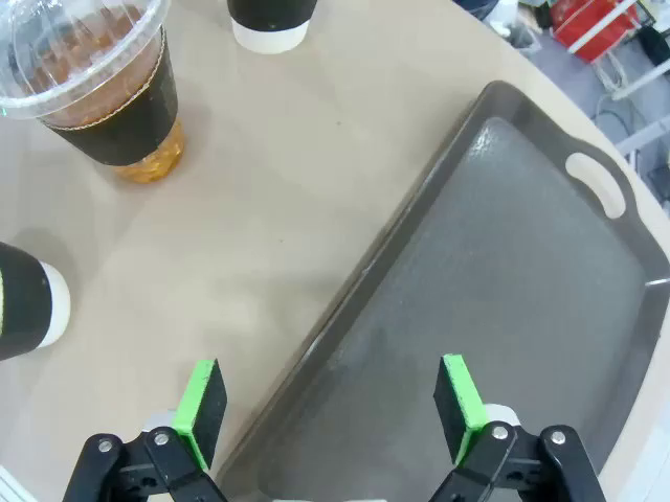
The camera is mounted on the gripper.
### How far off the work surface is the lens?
24.9 cm.

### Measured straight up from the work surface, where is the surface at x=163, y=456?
15.6 cm.

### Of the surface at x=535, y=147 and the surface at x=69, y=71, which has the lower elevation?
The surface at x=535, y=147.

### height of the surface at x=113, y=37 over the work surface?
14.6 cm.

